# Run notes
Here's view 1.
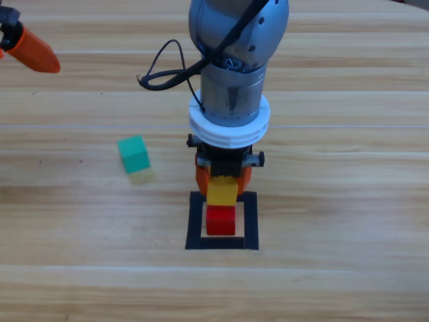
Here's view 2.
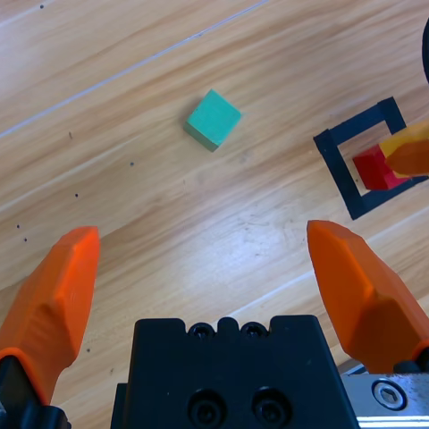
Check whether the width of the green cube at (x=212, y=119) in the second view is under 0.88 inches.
No.

